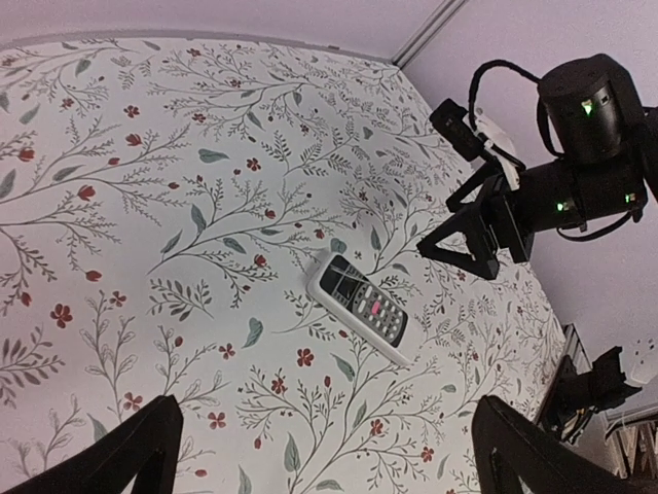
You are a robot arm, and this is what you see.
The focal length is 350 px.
1. How far away does the surface at 78,352 sit from the point where this was shot?
About 193 millimeters.
2. How far away does the surface at 332,364 sit from the point where this was shot?
About 298 millimeters.
3. Taking depth into account, what's the distance between the surface at 78,352 and the surface at 48,207?
About 119 millimeters.
